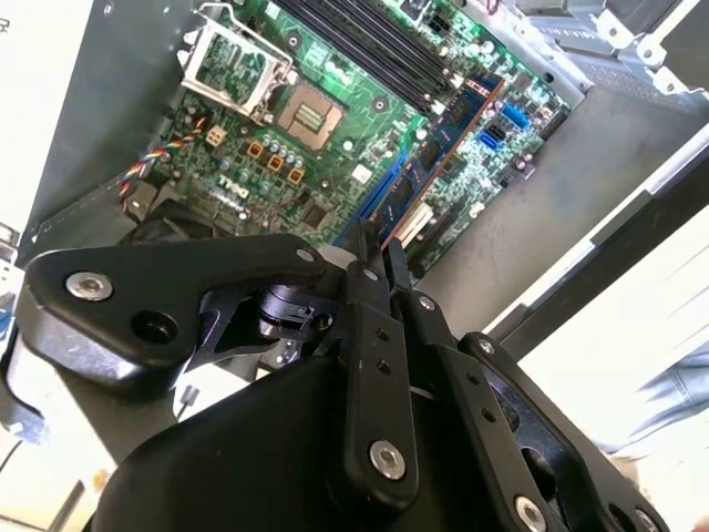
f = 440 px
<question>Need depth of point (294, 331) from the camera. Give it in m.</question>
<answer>Estimated at 0.111 m.</answer>
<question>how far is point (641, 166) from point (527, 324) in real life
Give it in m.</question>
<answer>That's roughly 0.106 m.</answer>
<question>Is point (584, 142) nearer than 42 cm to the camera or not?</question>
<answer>yes</answer>
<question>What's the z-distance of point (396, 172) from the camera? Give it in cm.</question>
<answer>Close to 35.1 cm.</answer>
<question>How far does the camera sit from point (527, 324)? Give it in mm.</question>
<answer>Around 232 mm.</answer>
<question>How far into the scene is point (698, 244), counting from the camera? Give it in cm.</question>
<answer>Roughly 39.5 cm.</answer>
